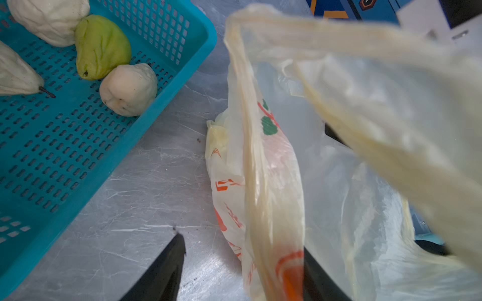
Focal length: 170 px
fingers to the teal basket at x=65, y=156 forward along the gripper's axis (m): 0.137
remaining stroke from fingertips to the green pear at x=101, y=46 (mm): 192
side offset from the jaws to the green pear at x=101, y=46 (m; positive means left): +0.176
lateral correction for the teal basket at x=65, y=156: left
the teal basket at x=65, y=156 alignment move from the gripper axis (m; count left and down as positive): (+0.231, +0.025)
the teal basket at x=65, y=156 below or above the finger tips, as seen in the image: above
